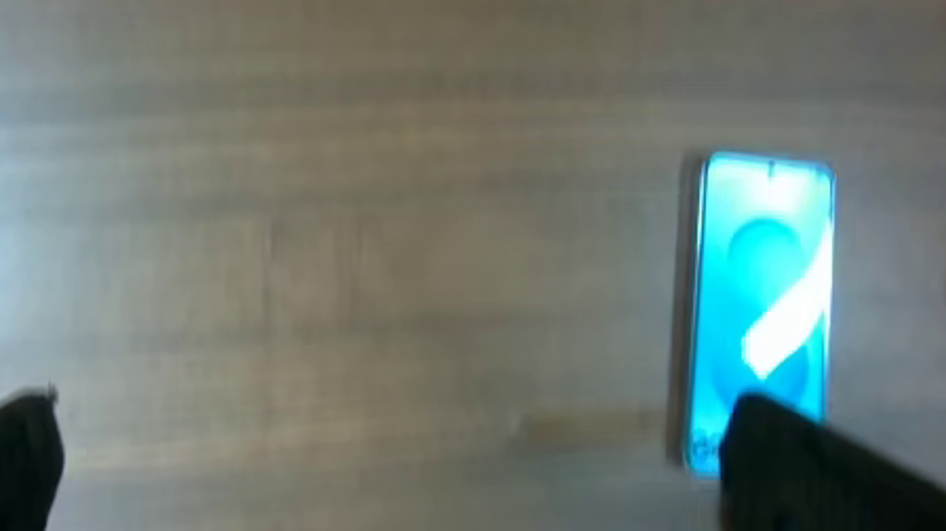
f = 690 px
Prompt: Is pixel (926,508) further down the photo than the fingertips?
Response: Yes.

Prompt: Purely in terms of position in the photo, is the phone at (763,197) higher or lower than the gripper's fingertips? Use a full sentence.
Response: The phone at (763,197) is higher in the photo.

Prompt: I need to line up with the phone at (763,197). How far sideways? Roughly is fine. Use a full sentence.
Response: To line the gripper up with the phone, it needs to move 0.17 m right.

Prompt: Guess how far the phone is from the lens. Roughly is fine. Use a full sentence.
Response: The picture puts the phone at a depth of 0.32 m.

